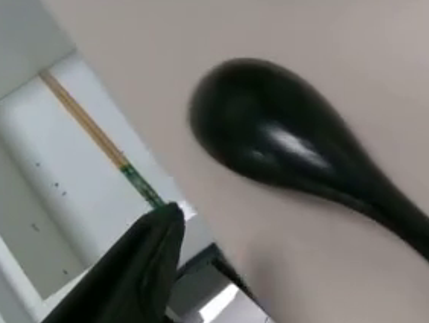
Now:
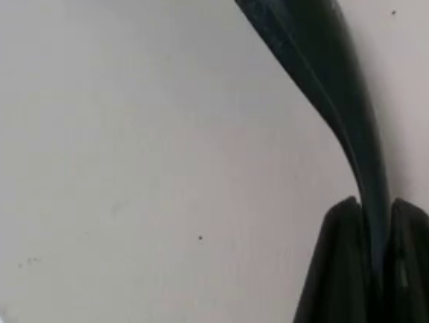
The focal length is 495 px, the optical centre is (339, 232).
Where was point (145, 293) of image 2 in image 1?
[293, 217]
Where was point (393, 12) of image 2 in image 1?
out of view
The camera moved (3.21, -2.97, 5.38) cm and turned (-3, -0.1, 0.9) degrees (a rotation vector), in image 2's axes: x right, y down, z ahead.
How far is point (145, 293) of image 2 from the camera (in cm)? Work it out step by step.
In image 1: (293, 217)
Lens distortion: small
Without the rotation = (293, 217) rotated by (3, 0.1, -0.9) degrees = (293, 192)
Parallax in x = 293 − 145 = 148 px
Pixels from centre = 293 − 339 = -46 px
Depth = (focal length × move right − pixels from centre × move ahead) / parallax = (495 × 3.21 − (-46) × 5.38) / 148 = (1588.95 − (-247.48)) / 148 = 1836.43 / 148 = 12.4 cm
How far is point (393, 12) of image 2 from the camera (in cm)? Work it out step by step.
In image 1: out of view, so can't triangulate
Depth by eye ≈ 13.2 cm
